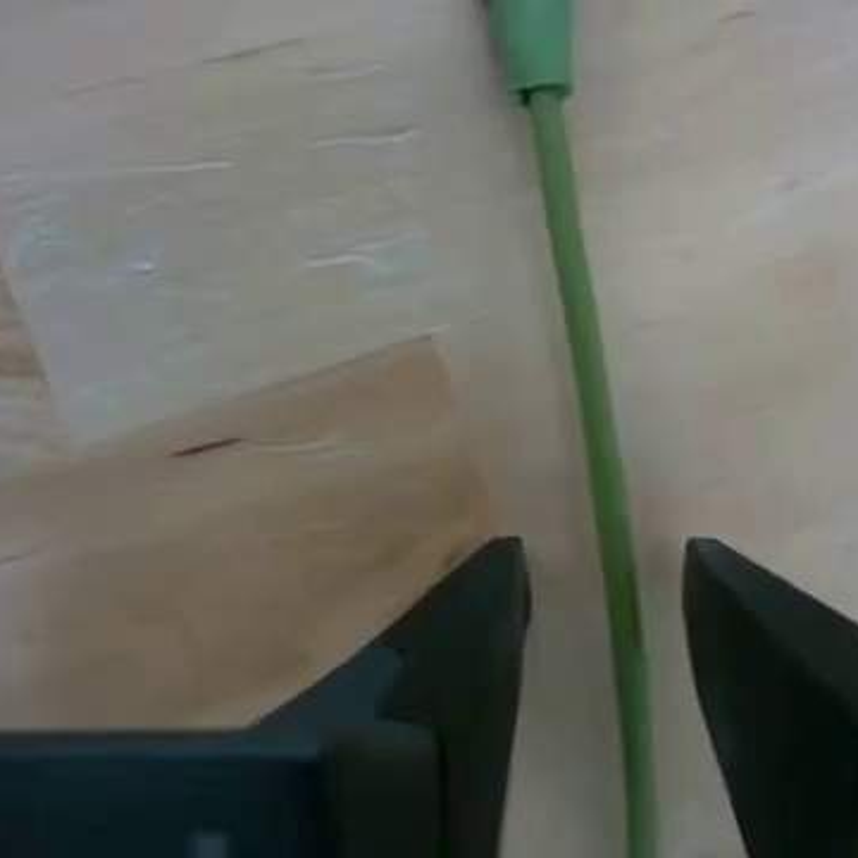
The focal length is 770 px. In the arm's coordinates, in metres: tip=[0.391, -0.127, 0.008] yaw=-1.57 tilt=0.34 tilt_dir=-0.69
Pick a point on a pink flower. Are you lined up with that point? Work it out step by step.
Pink flower: at (592, 430)
Going straight down, the gripper lands at: (604, 570)
Gap right in the picture ~ -0.002 m
Gap up in the picture ~ 0.020 m
Picture right, in the arm's axes = (cos(yaw), sin(yaw)) = (cos(-1.57), sin(-1.57)) = (0.001, -1.000)
Picture up, in the arm's axes = (-sin(yaw), cos(yaw)) = (1.000, 0.001)
Move = gap right * picture right + gap up * picture up = -0.002 * (0.001, -1.000) + 0.020 * (1.000, 0.001) = (0.020, 0.002) m
Target = tip + move = (0.391, -0.127) + (0.020, 0.002) = (0.411, -0.125) m
Length of the move = sqrt(0.020**2 + 0.002**2) = 0.02010 m
Lined up (within 0.02 m)? 0.02010 >= 0.02, so no
